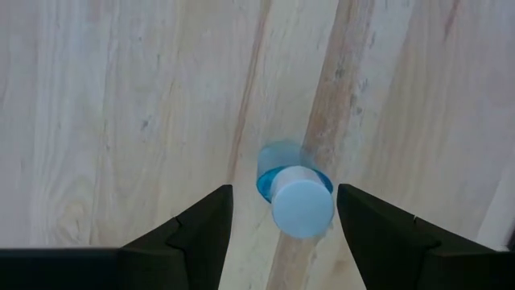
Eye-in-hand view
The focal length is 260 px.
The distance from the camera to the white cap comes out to 4 inches.
